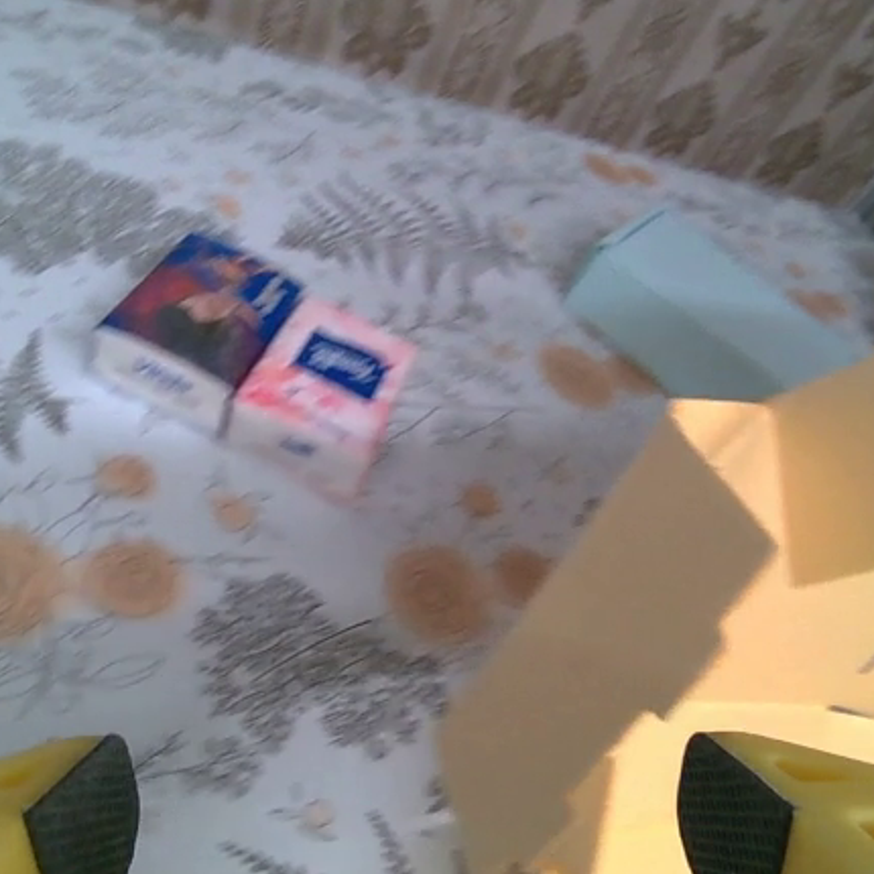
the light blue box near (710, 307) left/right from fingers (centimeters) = right 16.6
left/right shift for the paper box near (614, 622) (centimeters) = right 4.2
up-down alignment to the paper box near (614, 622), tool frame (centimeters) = down 2.4
